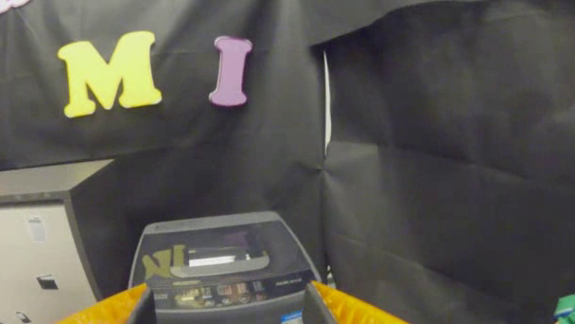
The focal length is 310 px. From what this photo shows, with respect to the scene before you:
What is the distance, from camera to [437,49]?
1.944ft

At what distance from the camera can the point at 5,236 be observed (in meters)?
0.363

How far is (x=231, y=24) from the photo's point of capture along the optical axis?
791mm

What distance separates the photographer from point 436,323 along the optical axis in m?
0.646

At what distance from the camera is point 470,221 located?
599 mm

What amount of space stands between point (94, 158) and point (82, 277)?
0.448 meters

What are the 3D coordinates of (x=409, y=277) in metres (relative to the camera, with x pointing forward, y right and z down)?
(0.747, 0.357, 0.357)

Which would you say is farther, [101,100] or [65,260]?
[101,100]

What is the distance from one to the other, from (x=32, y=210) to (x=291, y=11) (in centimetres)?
92.0

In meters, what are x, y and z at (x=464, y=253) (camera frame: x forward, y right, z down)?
(0.608, 0.438, 0.239)

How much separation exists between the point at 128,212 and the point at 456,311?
0.977 meters

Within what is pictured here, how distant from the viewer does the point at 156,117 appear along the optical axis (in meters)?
0.780

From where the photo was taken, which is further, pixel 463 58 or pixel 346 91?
pixel 346 91

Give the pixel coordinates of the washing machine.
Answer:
(226, 318)

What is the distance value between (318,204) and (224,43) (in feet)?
2.057

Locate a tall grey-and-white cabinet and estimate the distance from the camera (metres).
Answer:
(23,257), 0.376 metres

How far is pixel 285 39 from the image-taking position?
862 millimetres

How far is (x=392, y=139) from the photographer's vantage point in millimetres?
790

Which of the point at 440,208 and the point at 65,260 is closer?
the point at 65,260
